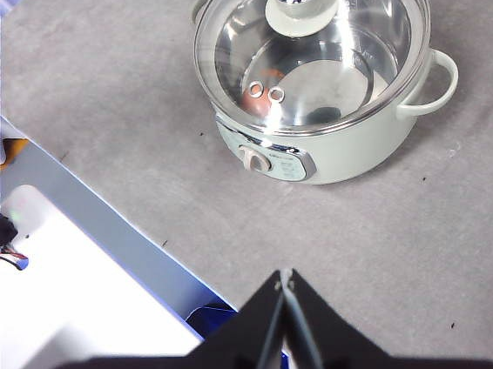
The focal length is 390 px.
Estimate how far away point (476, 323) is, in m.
0.41
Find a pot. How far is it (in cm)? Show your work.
Pixel: (348, 157)
Opposite edges: (205, 90), (455, 90)
Apparent span = 455 - 205 = 250 px
Actual span ~ 24.4 cm
Distance = focal length * actual span / apparent span = 390 * 24.4 / 250 = 38.1 cm
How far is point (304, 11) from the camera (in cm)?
35.4
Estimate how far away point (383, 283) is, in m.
0.44
